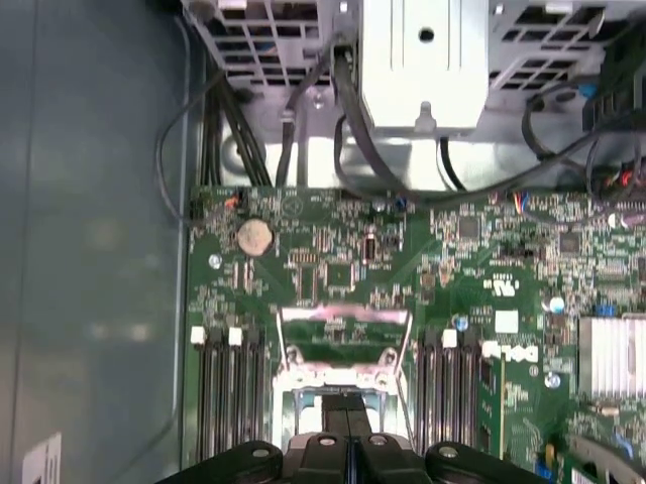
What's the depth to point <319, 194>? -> It's roughly 233 mm from the lens.
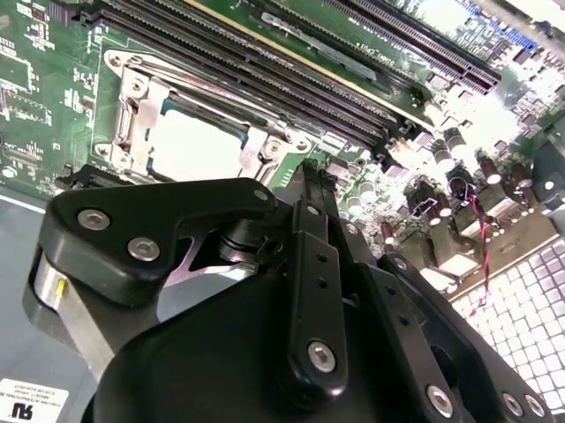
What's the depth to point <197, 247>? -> It's roughly 98 mm from the lens.
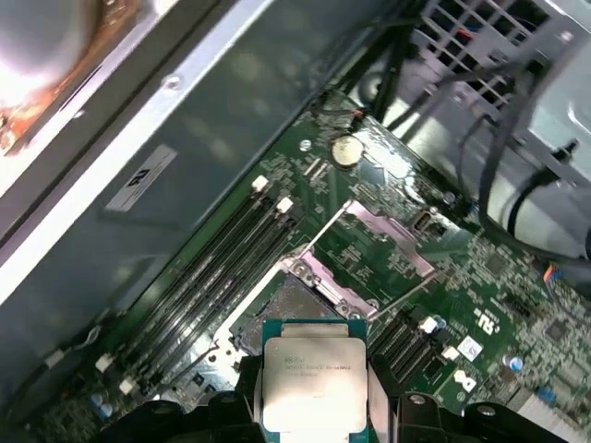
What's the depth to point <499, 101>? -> It's roughly 242 mm from the lens.
